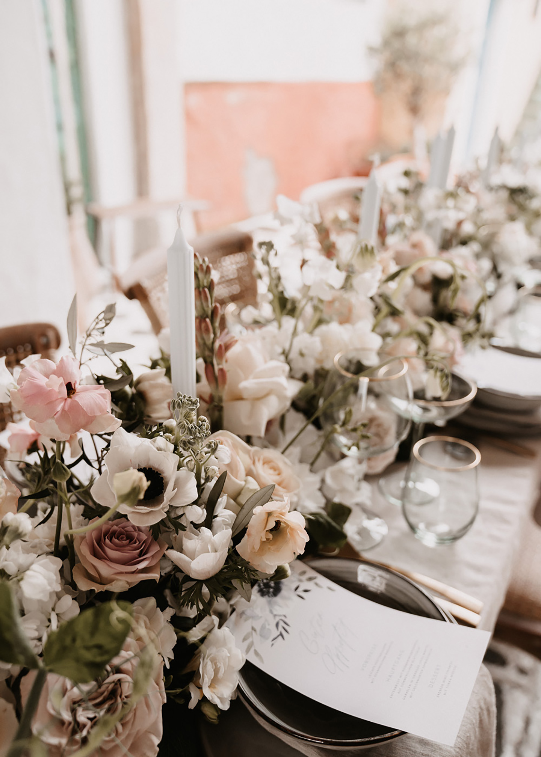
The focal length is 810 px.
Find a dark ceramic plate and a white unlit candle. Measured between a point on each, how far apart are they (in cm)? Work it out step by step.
Dark ceramic plate: at (310, 712), depth ≈ 63.1 cm
White unlit candle: at (181, 312), depth ≈ 63.3 cm
Difference in the image plane ≈ 32.7 cm
Depth difference = 63.3 − 63.1 = 0.2 cm
Straight-line distance = √(difference in the image plane² + depth difference²) = √(32.7² + 0.2²) = 32.7 cm
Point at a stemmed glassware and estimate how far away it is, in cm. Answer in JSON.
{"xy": [367, 418], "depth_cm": 83.9}
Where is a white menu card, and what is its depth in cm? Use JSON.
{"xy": [360, 655], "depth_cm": 65.4}
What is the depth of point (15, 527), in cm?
53.3
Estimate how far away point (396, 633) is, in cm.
67.3
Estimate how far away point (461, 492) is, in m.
0.821
